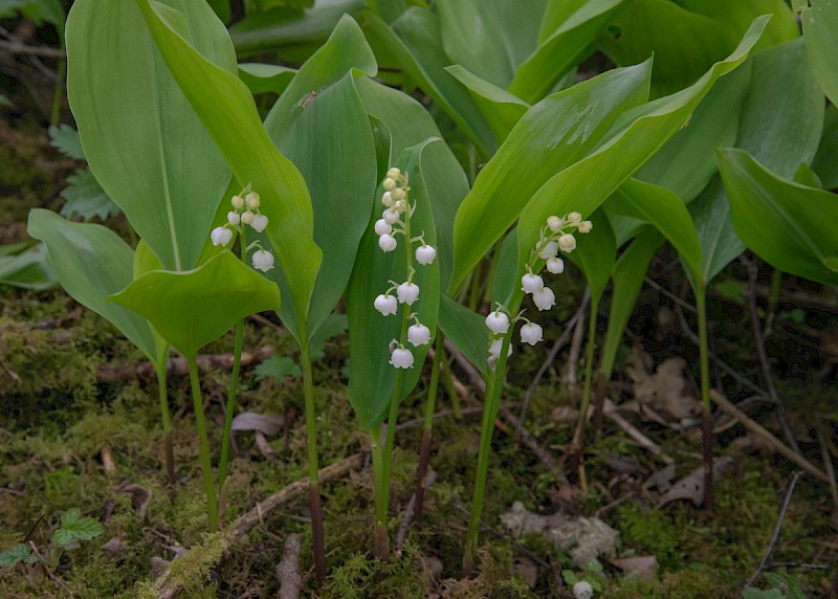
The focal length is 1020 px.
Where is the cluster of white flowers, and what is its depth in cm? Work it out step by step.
Location: (423, 257)
Edges: (394, 167), (409, 368)
Size in the image = √((409 − 394)² + (368 − 167)²) = 202 px
Physical size ≈ 5.9 cm
Distance from the camera = focal length × physical size ÷ size in the image = 1020 × 5.9 ÷ 202 = 29.8 cm
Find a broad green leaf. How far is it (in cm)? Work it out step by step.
Location: (377, 282)
Edges: (367, 426), (421, 143)
Size in the image = √((421 − 367)² + (426 − 143)²) = 288 px
Physical size ≈ 9.6 cm
Distance from the camera = focal length × physical size ÷ size in the image = 1020 × 9.6 ÷ 288 = 34.0 cm
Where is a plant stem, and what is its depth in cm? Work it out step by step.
Location: (312, 463)
Edges: (304, 329), (321, 580)
Size in the image = √((321 − 304)² + (580 − 329)²) = 252 px
Physical size ≈ 8.3 cm
Distance from the camera = focal length × physical size ÷ size in the image = 1020 × 8.3 ÷ 252 = 33.6 cm
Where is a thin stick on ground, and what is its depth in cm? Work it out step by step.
Location: (776, 529)
Edges: (747, 586), (798, 471)
Size in the image = √((798 − 747)² + (586 − 471)²) = 126 px
Physical size ≈ 5.1 cm
Distance from the camera = focal length × physical size ÷ size in the image = 1020 × 5.1 ÷ 126 = 41.3 cm
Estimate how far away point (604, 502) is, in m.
0.428
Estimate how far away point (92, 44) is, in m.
0.327
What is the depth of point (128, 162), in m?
0.333
